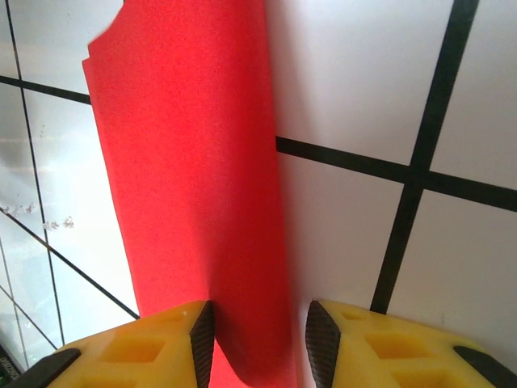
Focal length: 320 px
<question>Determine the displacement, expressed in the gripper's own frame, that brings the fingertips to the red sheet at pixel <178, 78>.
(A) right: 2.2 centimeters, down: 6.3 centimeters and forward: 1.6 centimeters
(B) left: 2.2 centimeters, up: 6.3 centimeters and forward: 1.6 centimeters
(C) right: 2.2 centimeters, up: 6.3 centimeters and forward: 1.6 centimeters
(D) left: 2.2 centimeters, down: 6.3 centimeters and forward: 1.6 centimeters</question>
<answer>B</answer>
